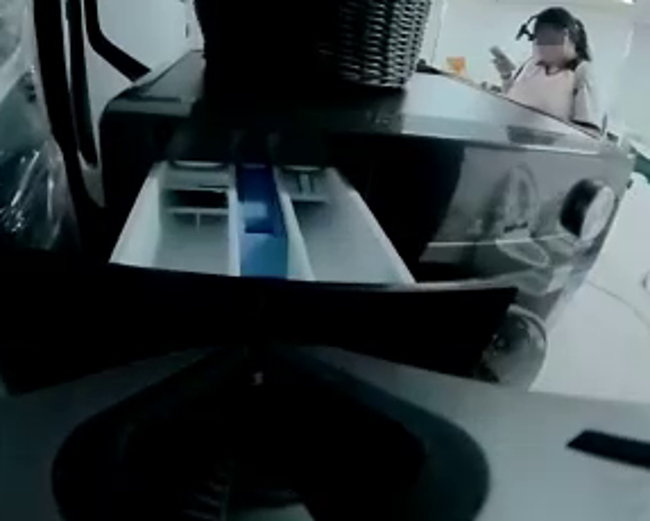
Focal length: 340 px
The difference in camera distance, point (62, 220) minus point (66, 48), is -102 millimetres.
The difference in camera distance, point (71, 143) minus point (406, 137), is 639 millimetres.
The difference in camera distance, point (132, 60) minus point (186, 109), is 602 millimetres.
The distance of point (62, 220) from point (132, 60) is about 577 millimetres.
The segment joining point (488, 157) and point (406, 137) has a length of 87 millimetres.
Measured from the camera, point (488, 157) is 285 millimetres away.
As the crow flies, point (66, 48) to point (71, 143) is 323 millimetres.
